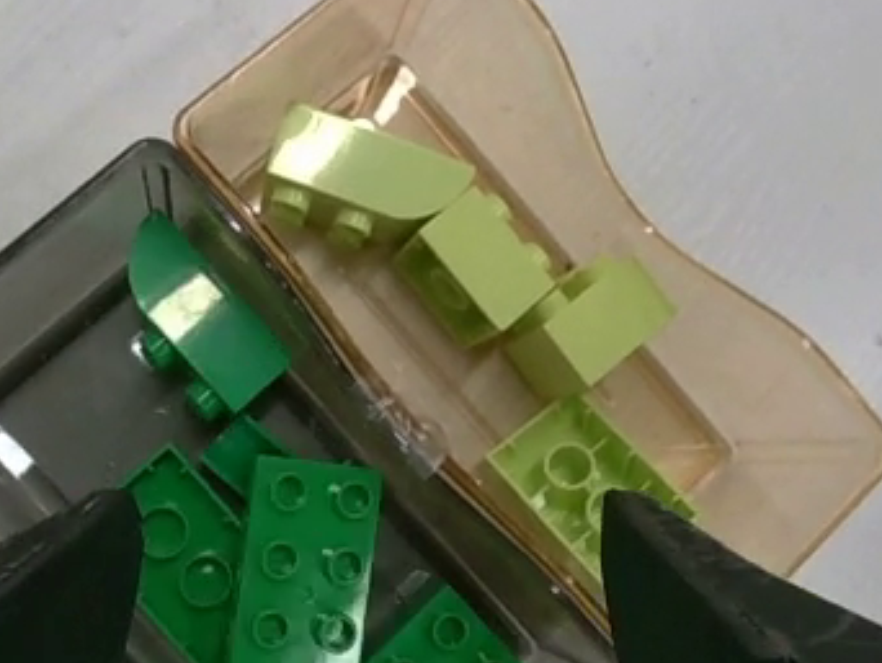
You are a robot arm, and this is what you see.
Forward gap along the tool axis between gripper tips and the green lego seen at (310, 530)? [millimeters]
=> 45
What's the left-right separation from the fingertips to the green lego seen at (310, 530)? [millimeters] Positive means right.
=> -15
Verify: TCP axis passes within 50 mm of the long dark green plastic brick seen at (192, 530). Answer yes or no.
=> No
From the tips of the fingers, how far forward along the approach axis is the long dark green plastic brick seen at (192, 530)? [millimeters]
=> 50
